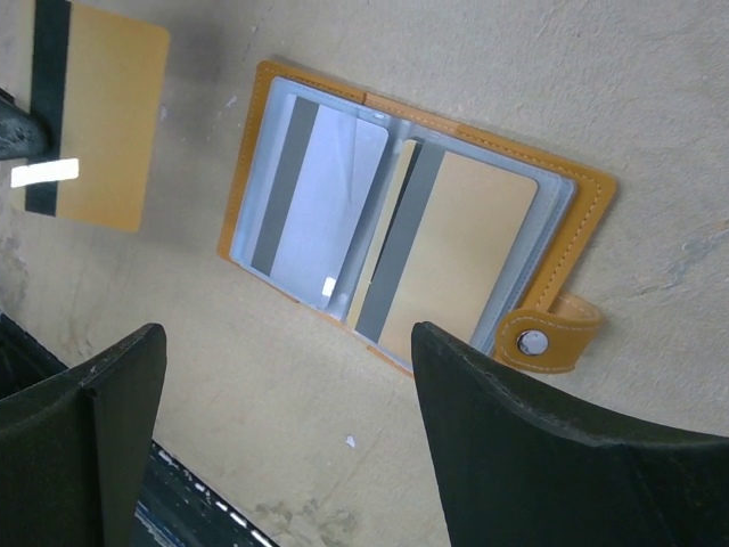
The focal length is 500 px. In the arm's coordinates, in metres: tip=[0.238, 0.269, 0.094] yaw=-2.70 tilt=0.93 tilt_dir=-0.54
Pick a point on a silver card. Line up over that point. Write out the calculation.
Silver card: at (308, 199)
Where the gripper would land: (395, 294)
Gap right in the image: about -0.043 m
Gap up in the image: about 0.039 m
Image right, in the arm's axes = (cos(yaw), sin(yaw)) = (cos(-2.70), sin(-2.70)) = (-0.904, -0.427)
Image up, in the arm's axes = (-sin(yaw), cos(yaw)) = (0.427, -0.904)
Move = gap right * image right + gap up * image up = -0.043 * (-0.904, -0.427) + 0.039 * (0.427, -0.904) = (0.056, -0.017) m
Target = tip + move = (0.238, 0.269) + (0.056, -0.017) = (0.294, 0.252) m
Length of the move = sqrt(0.056^2 + (-0.017)^2) = 0.059 m
Already lined up (within 0.02 m)? 0.059 >= 0.02, so no
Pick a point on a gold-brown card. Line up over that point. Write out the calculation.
Gold-brown card: at (457, 258)
Where the gripper would land: (395, 294)
Gap right in the image: about 0.026 m
Gap up in the image: about 0.018 m
Image right, in the arm's axes = (cos(yaw), sin(yaw)) = (cos(-2.70), sin(-2.70)) = (-0.904, -0.427)
Image up, in the arm's axes = (-sin(yaw), cos(yaw)) = (0.427, -0.904)
Move = gap right * image right + gap up * image up = 0.026 * (-0.904, -0.427) + 0.018 * (0.427, -0.904) = (-0.016, -0.027) m
Target = tip + move = (0.238, 0.269) + (-0.016, -0.027) = (0.222, 0.242) m
Length of the move = sqrt((-0.016)^2 + (-0.027)^2) = 0.031 m
Already lined up (within 0.02 m)? 0.031 >= 0.02, so no
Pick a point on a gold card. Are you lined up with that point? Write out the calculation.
Gold card: at (103, 121)
Where the gripper would land: (395, 294)
Gap right in the image: about -0.094 m
Gap up in the image: about 0.071 m
Image right, in the arm's axes = (cos(yaw), sin(yaw)) = (cos(-2.70), sin(-2.70)) = (-0.904, -0.427)
Image up, in the arm's axes = (-sin(yaw), cos(yaw)) = (0.427, -0.904)
Move = gap right * image right + gap up * image up = -0.094 * (-0.904, -0.427) + 0.071 * (0.427, -0.904) = (0.115, -0.024) m
Target = tip + move = (0.238, 0.269) + (0.115, -0.024) = (0.353, 0.245) m
Length of the move = sqrt(0.115^2 + (-0.024)^2) = 0.117 m
Lined up (within 0.02 m)? 0.117 >= 0.02, so no
